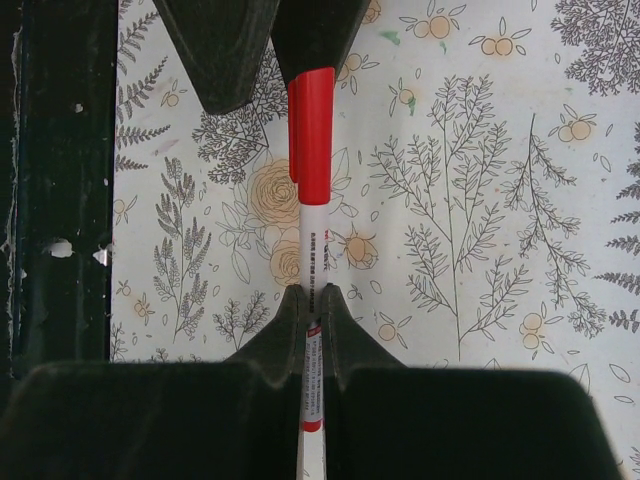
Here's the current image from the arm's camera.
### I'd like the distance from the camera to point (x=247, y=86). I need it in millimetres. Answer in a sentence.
Point (x=247, y=86) sits 97 mm from the camera.

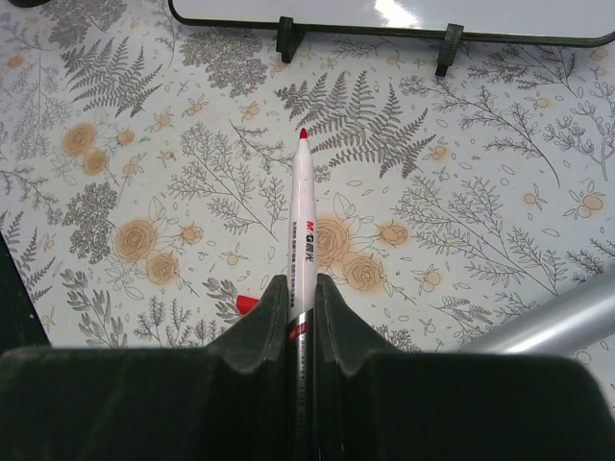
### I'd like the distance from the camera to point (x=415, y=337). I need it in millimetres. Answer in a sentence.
Point (x=415, y=337) sits 268 mm from the camera.

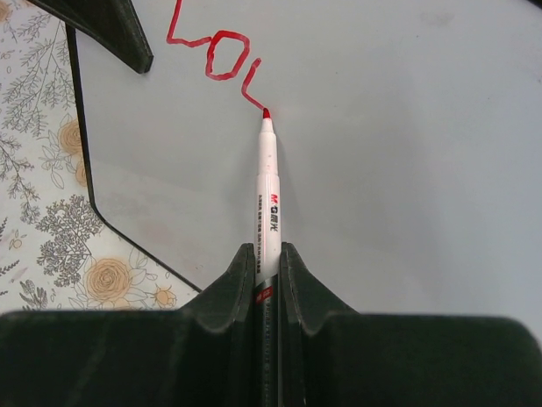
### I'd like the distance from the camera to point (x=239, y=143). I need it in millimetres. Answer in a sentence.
Point (x=239, y=143) sits 171 mm from the camera.

